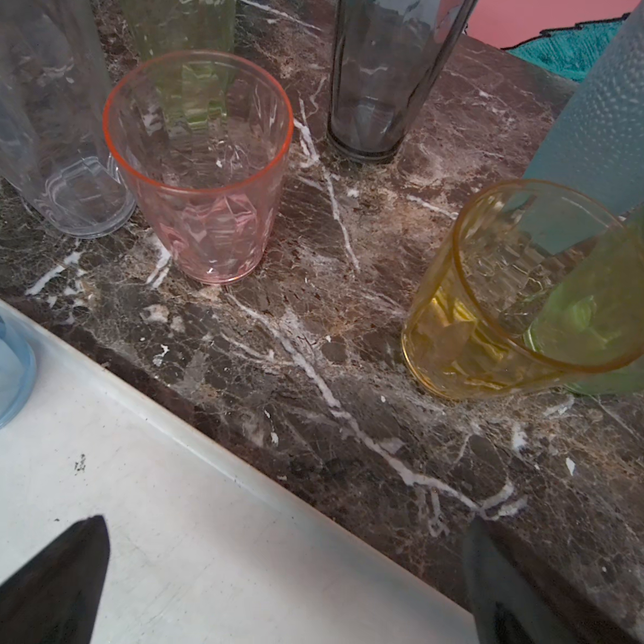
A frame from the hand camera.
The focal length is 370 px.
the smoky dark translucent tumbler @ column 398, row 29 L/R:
right
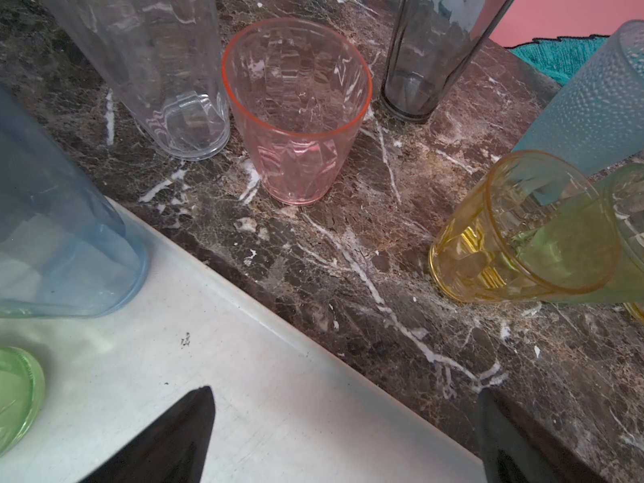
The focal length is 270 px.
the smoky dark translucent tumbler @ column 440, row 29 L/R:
right
